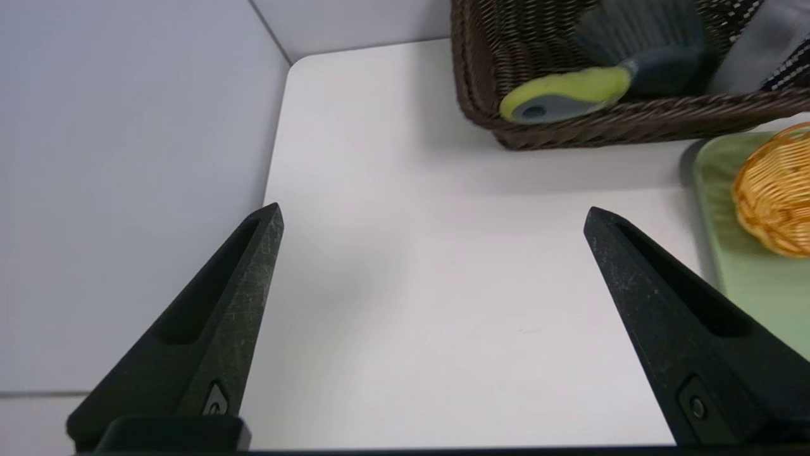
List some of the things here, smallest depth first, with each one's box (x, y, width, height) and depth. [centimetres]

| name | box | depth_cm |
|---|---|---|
| small tan wicker basket | [732, 122, 78, 136] | 31.5 |
| green handled brush | [500, 0, 209, 124] | 31.6 |
| green tray | [693, 132, 117, 228] | 31.9 |
| brown wicker basket | [451, 0, 359, 150] | 44.4 |

